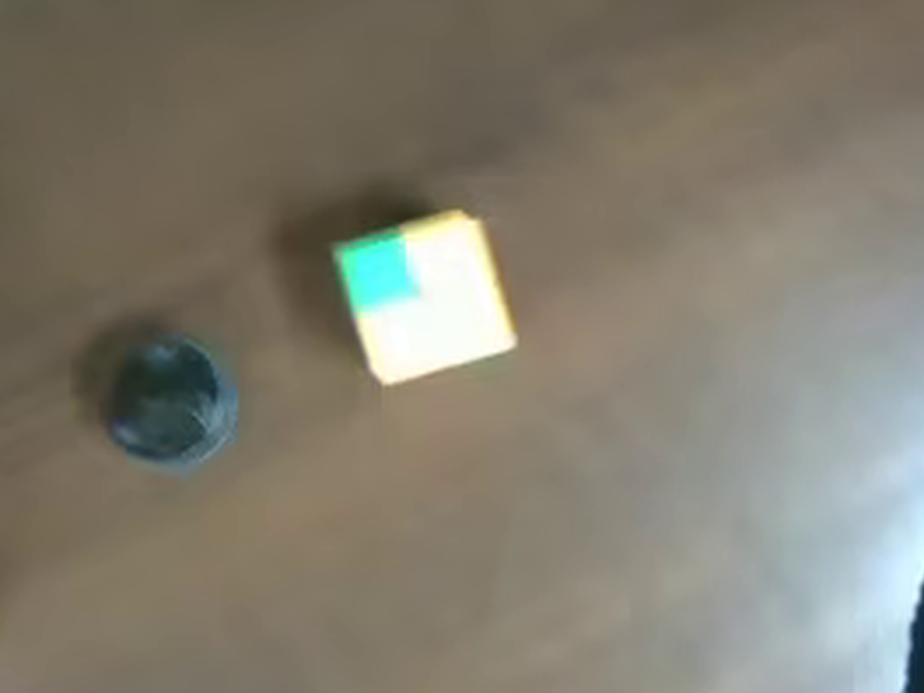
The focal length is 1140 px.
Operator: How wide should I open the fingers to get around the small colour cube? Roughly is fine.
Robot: roughly 5 cm
